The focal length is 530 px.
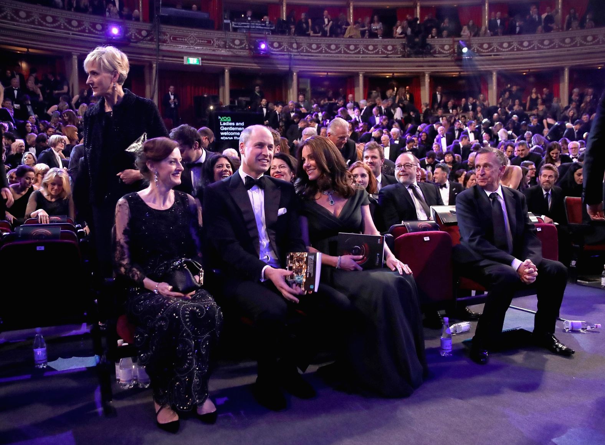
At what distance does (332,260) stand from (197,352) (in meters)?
0.94

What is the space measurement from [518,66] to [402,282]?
17.4 m

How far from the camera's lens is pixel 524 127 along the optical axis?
13477 millimetres

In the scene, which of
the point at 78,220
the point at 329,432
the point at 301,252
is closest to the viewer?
the point at 329,432

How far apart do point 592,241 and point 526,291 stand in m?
2.49

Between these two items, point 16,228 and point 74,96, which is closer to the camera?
point 16,228

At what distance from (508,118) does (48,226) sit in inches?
552

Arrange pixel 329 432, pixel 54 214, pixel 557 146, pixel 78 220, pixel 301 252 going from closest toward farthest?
pixel 329 432 < pixel 301 252 < pixel 78 220 < pixel 54 214 < pixel 557 146

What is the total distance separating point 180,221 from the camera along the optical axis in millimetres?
2805

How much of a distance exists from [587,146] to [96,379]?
279cm

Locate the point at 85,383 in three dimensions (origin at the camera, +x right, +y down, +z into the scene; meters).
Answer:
(-1.24, 0.92, 3.04)

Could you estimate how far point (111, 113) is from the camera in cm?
296

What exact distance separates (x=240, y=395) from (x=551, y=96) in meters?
18.0

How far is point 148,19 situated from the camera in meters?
16.9

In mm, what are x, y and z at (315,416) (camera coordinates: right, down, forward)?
(62, 928, 2549)

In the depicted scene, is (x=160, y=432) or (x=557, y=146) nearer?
(x=160, y=432)

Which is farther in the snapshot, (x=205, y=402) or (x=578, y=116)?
(x=578, y=116)

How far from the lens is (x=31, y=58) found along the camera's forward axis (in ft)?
49.4

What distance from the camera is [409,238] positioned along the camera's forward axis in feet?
11.0

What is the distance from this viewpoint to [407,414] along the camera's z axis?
2.55m

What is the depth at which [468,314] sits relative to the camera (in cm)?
432

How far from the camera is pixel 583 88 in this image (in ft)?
58.8

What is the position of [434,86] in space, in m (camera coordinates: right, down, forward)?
(4.86, -5.02, 19.66)
